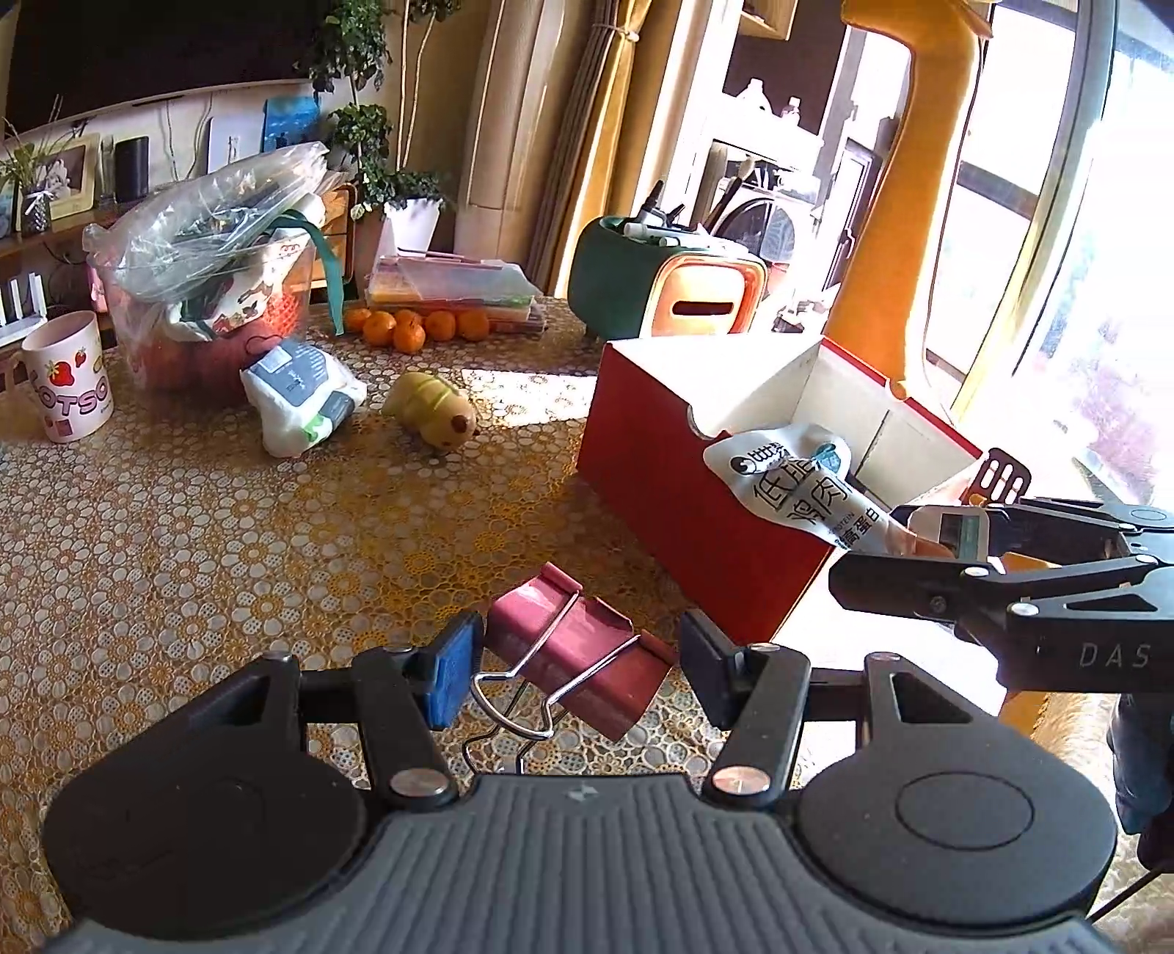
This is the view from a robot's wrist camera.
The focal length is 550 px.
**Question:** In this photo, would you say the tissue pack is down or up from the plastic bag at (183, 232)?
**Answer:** down

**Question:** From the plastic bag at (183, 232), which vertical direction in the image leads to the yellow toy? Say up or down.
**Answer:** down

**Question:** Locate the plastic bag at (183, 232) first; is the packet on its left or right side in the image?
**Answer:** right

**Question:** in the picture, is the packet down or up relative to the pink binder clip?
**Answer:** up

